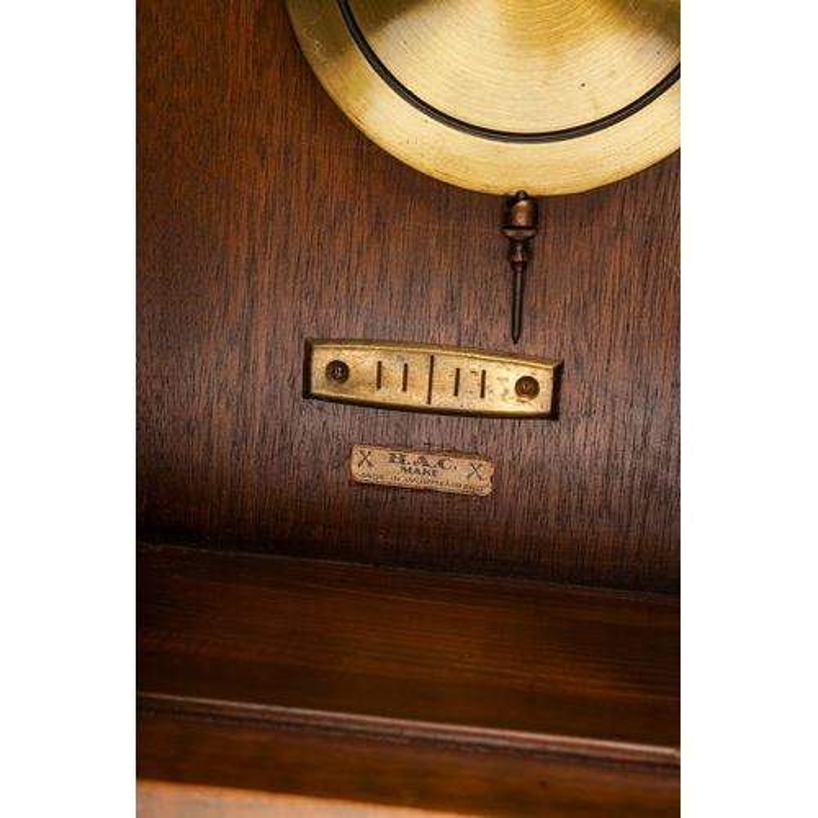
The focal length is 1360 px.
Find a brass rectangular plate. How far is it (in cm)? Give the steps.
Position in the image: (432, 378)
Edges: (305, 368), (553, 388)
Size in the image = √((553 - 305)² + (388 - 368)²) = 249 px
Physical size ≈ 5.8 cm
Depth = focal length × physical size / size in the image = 1360 × 5.8 / 249 = 31.7 cm
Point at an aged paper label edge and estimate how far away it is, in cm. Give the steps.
Position in the image: (421, 470)
Edges: (350, 462), (491, 476)
Size in the image = √((491 - 350)² + (476 - 462)²) = 142 px
Physical size ≈ 3.3 cm
Depth = focal length × physical size / size in the image = 1360 × 3.3 / 142 = 31.6 cm
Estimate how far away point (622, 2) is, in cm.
30.1
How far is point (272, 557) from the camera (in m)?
0.321
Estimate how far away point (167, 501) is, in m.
0.324
